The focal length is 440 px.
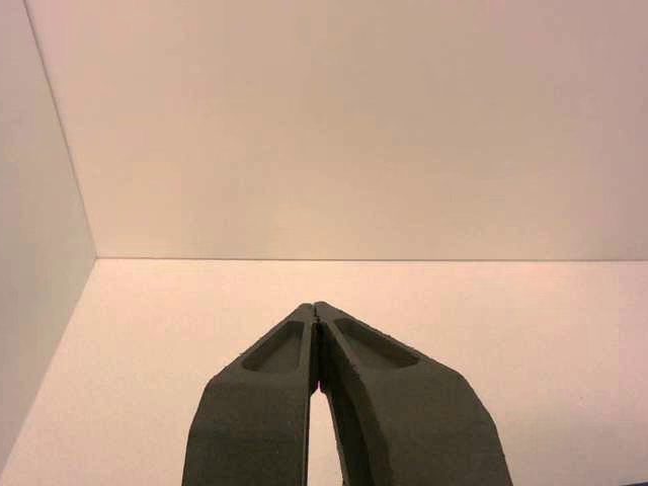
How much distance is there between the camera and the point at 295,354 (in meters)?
0.098

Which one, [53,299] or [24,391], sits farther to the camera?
[53,299]

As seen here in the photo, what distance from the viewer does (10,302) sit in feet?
1.366

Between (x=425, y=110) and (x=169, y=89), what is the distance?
1.016 ft

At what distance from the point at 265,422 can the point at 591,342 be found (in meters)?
0.663

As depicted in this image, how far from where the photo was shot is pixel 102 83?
486mm

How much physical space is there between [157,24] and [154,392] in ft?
1.347

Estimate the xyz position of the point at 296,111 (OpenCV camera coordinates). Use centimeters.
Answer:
(-3.5, -15.9, 53.2)

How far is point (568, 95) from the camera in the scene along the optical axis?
564 mm

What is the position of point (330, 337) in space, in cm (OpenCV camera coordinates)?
(0.1, 2.3, 10.9)

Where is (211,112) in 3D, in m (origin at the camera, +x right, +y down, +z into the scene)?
(-0.137, -0.158, 0.521)

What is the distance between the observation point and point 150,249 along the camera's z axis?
633mm

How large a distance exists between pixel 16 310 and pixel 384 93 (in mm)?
474

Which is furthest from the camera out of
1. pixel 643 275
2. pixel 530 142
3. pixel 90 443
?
pixel 643 275

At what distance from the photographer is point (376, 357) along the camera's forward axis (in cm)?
9.6

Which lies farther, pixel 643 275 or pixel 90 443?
pixel 643 275

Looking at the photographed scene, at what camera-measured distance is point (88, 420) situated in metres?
0.451

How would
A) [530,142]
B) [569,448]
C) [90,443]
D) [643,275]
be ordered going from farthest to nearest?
[643,275]
[530,142]
[569,448]
[90,443]

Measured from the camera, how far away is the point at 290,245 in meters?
0.658

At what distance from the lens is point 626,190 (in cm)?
66.8

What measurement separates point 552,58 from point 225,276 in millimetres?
498

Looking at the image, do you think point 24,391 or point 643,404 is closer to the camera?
point 24,391

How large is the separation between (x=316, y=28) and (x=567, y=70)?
0.996ft
